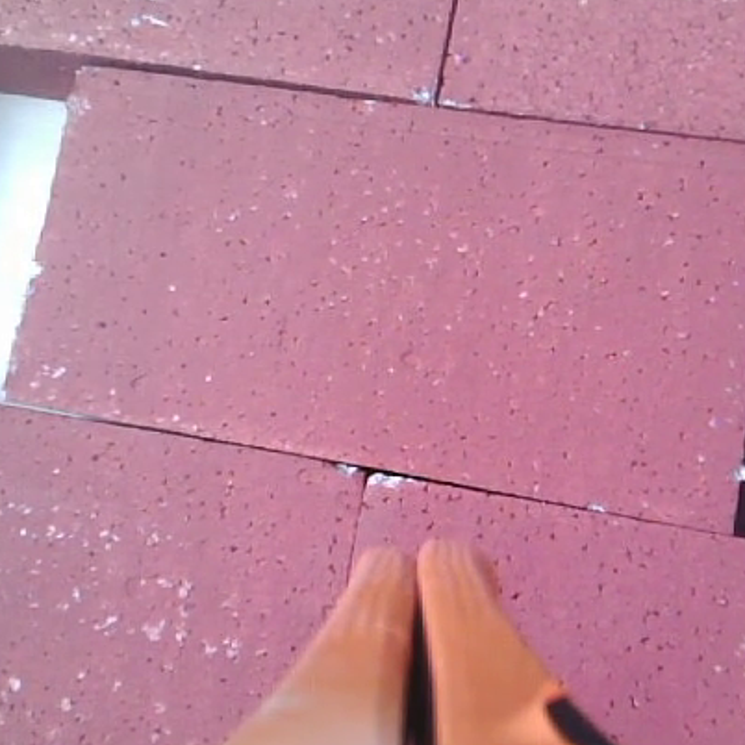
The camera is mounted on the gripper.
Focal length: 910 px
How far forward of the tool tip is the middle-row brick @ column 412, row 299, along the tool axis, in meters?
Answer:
0.18 meters
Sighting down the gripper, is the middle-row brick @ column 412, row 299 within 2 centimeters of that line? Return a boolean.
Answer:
true
